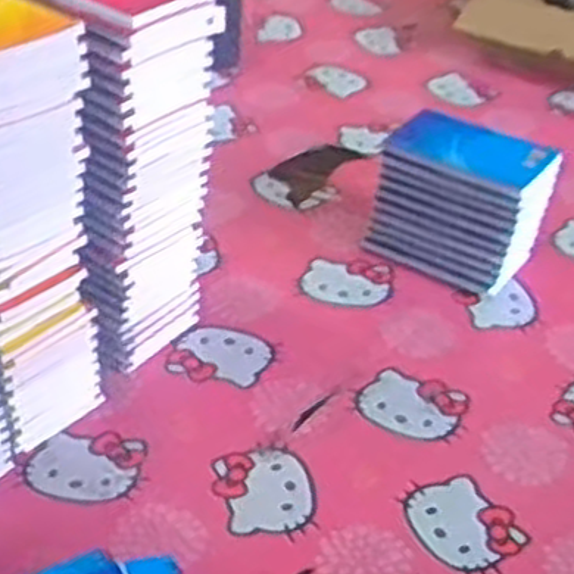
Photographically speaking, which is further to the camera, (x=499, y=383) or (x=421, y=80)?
(x=421, y=80)

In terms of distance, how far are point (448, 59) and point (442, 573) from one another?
3.016 feet

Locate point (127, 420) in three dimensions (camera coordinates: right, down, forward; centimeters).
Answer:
(-12.3, 10.3, 80.7)

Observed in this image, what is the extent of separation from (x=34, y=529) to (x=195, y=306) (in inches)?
9.99

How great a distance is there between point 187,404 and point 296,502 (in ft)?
0.437

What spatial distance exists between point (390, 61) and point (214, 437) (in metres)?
0.789

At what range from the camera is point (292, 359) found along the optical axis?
88.6 centimetres

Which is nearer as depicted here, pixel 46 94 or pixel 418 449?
pixel 46 94

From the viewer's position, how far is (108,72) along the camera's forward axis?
27.61 inches

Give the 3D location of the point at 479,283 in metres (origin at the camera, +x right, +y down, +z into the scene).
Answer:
(0.177, -0.002, 0.999)

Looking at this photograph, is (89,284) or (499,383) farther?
(499,383)

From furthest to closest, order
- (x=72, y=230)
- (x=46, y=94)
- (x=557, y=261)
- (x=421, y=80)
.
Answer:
(x=421, y=80) > (x=557, y=261) > (x=72, y=230) > (x=46, y=94)

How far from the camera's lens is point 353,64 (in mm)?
1428

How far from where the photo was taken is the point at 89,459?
76.6 centimetres

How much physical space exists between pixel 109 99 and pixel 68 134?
0.036 meters

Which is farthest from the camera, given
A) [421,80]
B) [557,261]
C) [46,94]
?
[421,80]

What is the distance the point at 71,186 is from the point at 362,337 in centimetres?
30.5

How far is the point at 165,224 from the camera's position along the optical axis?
0.805m

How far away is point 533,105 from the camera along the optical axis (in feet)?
4.550

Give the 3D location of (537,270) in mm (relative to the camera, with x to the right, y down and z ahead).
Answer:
(237, -14, 1031)

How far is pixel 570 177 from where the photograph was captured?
1.244m

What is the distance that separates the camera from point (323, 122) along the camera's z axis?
4.197 feet

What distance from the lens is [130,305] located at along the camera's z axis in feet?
2.653
